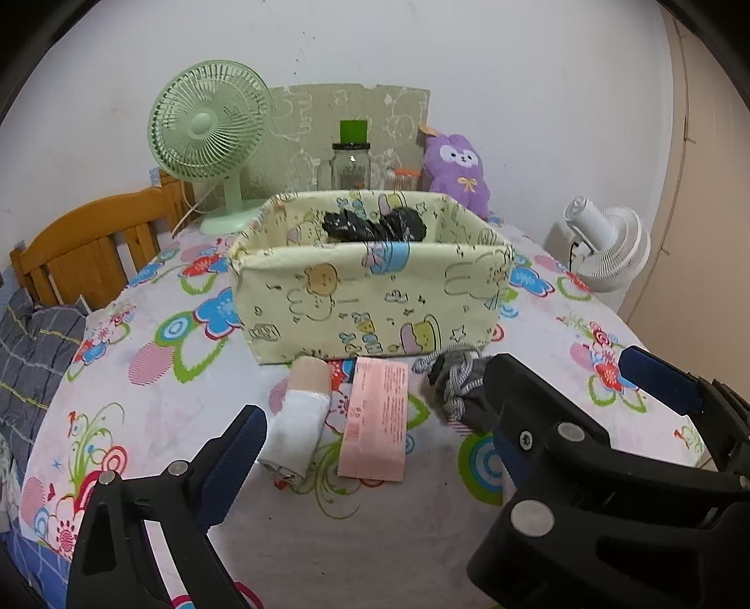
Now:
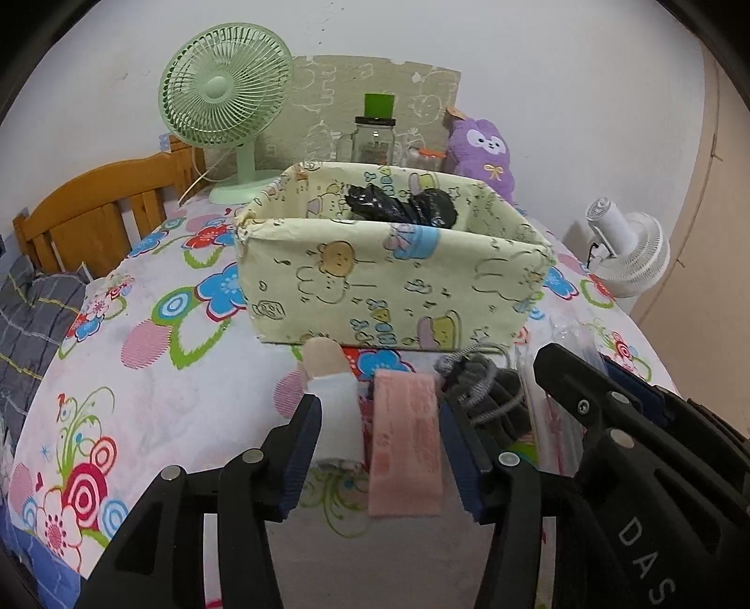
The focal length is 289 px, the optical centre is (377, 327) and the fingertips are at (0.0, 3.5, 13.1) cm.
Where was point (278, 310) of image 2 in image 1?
[273, 332]
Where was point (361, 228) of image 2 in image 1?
[341, 250]
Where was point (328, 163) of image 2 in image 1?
[303, 193]
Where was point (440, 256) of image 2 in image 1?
[412, 267]
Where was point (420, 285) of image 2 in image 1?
[398, 296]
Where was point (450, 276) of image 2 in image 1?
[423, 284]
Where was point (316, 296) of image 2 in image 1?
[306, 315]
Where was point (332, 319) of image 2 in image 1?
[322, 335]
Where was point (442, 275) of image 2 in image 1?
[416, 284]
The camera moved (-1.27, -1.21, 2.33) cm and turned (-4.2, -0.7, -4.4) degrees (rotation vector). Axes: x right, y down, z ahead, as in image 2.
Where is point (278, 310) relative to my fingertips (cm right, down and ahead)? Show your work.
Same point in image 1: (273, 332)
Lens distortion: small
Corrected for the turn = (273, 332) rotated by (4.2, 0.7, 4.4) degrees = (277, 303)
Parallax in y = 303 - 310 = -7 px, too small to triangulate
Depth: about 17.3 cm
Right of the camera: about -6.2 cm
Down from the camera: about -1.1 cm
From the fingertips = (right, down, depth) - fingertips = (-6.2, -1.1, 17.3) - (0.0, 3.5, 13.1) = (-6.2, -4.6, 4.2) cm
Between the fingers? no
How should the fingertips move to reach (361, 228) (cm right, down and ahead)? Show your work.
Same point in image 1: (341, 250)
Lens distortion: too large to triangulate
Depth: about 13.8 cm
Right of the camera: about -0.8 cm
Down from the camera: about -4.9 cm
From the fingertips = (right, down, depth) - fingertips = (-0.8, -4.9, 13.8) - (0.0, 3.5, 13.1) = (-0.8, -8.4, 0.7) cm
Between the fingers? no
